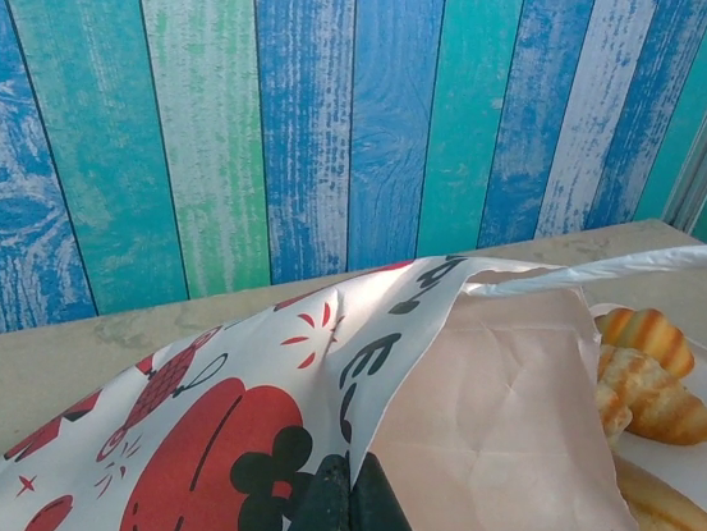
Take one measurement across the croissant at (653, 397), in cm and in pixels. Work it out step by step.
Real size ≈ 5.7 cm
Endpoints: (627, 427), (673, 376)
Size in pixels = √((673 - 627)² + (427 - 376)²) = 69 px
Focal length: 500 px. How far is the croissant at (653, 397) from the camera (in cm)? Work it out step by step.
Distance = focal length · real size / size in pixels = 500 · 5.7 / 69 = 41.3 cm
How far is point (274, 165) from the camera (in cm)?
51.6
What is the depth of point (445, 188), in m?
0.608
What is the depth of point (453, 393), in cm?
15.9
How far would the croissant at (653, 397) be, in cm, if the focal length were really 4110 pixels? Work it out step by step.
Distance = focal length · real size / size in pixels = 4110 · 5.7 / 69 = 339.5 cm
